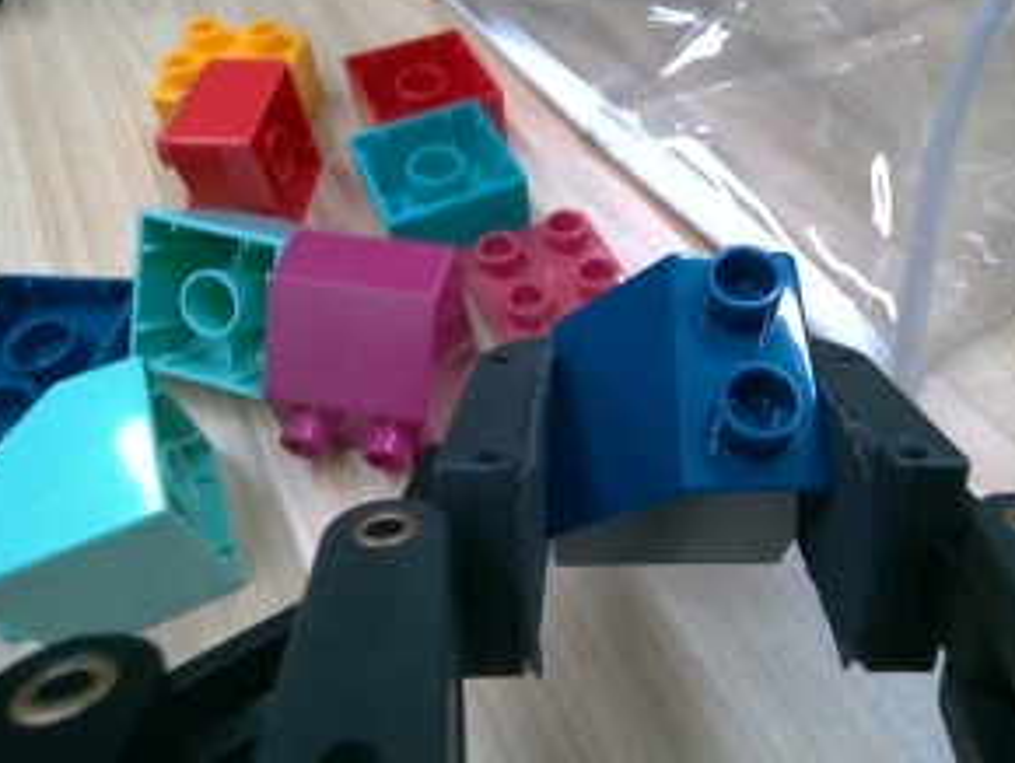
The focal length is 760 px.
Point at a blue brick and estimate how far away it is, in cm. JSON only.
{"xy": [439, 169], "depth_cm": 17.5}
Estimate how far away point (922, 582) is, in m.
0.07
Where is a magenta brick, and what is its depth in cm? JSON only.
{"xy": [372, 348], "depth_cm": 13.6}
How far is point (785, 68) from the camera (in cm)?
22.9
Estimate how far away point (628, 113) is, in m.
0.21
